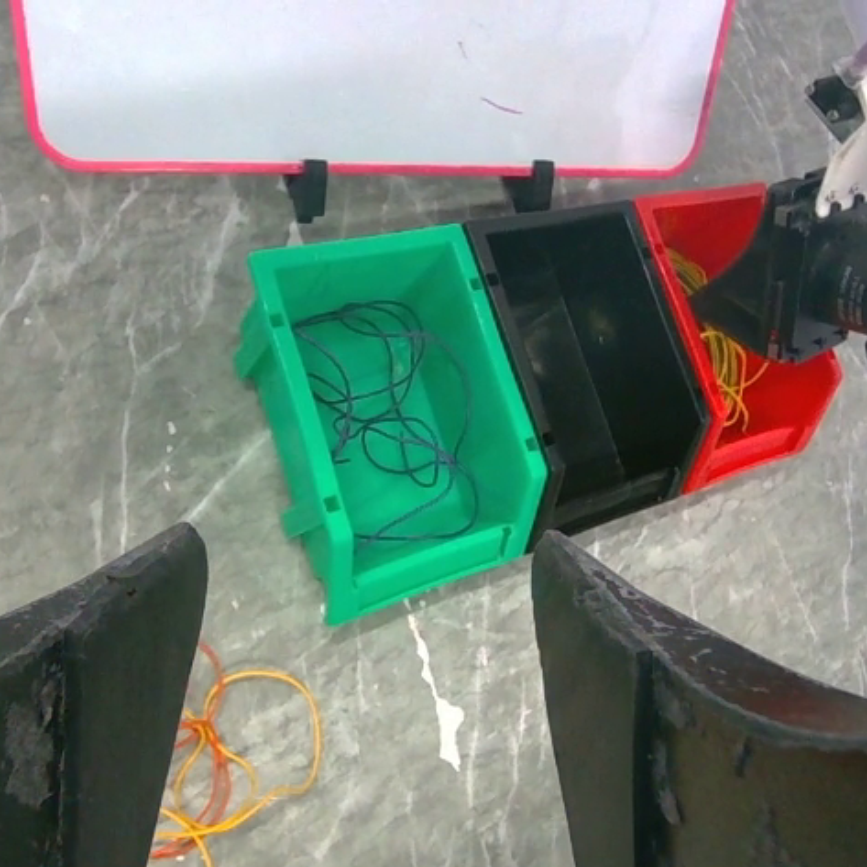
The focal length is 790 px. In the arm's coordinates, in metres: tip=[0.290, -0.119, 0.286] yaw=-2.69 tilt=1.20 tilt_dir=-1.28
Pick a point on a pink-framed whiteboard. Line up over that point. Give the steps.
Pink-framed whiteboard: at (387, 87)
Going straight down, the gripper lands at: (180, 619)
Error right in the picture ≈ 0.081 m
Error up in the picture ≈ 0.294 m
Picture right, in the arm's axes = (cos(yaw), sin(yaw)) = (cos(-2.69), sin(-2.69)) = (-0.900, -0.436)
Picture up, in the arm's axes = (-sin(yaw), cos(yaw)) = (0.436, -0.900)
Move = error right * picture right + error up * picture up = 0.081 * (-0.900, -0.436) + 0.294 * (0.436, -0.900) = (0.055, -0.300) m
New position = tip + move = (0.290, -0.119) + (0.055, -0.300) = (0.345, -0.419) m
Length of the move = sqrt(0.055^2 + (-0.300)^2) = 0.305 m
Already lined up (within 0.02 m)? 0.305 >= 0.02, so no
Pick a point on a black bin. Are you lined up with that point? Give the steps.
Black bin: at (565, 261)
Going straight down, the gripper lands at: (180, 619)
Error right in the picture ≈ 0.220 m
Error up in the picture ≈ 0.232 m
Picture right, in the arm's axes = (cos(yaw), sin(yaw)) = (cos(-2.69), sin(-2.69)) = (-0.900, -0.436)
Picture up, in the arm's axes = (-sin(yaw), cos(yaw)) = (0.436, -0.900)
Move = error right * picture right + error up * picture up = 0.220 * (-0.900, -0.436) + 0.232 * (0.436, -0.900) = (-0.097, -0.305) m
New position = tip + move = (0.290, -0.119) + (-0.097, -0.305) = (0.193, -0.424) m
Length of the move = sqrt((-0.097)^2 + (-0.305)^2) = 0.320 m
Lined up (within 0.02 m)? 0.320 >= 0.02, so no
